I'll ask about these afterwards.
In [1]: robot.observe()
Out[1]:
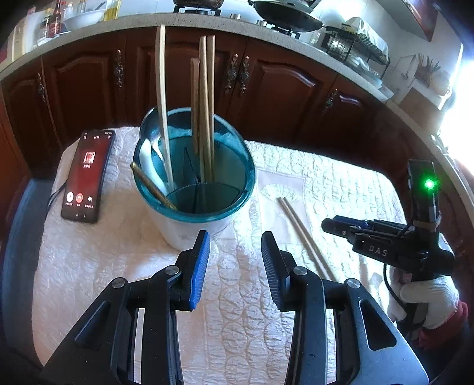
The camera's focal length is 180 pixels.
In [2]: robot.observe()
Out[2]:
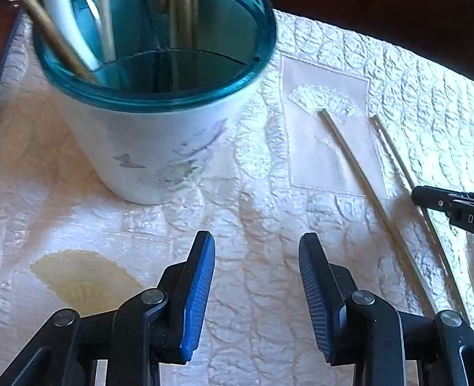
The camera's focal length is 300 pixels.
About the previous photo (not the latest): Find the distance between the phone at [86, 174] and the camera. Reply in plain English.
Around 0.220 meters.
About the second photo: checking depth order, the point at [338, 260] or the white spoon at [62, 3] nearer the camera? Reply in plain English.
The white spoon at [62, 3] is nearer the lens.
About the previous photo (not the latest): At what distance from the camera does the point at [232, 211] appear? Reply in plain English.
Roughly 0.156 meters.
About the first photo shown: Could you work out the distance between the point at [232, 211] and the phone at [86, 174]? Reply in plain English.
0.246 meters or so.
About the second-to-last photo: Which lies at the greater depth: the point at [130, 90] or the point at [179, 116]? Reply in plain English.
I think the point at [130, 90].
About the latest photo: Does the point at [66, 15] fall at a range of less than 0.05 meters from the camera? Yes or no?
No.
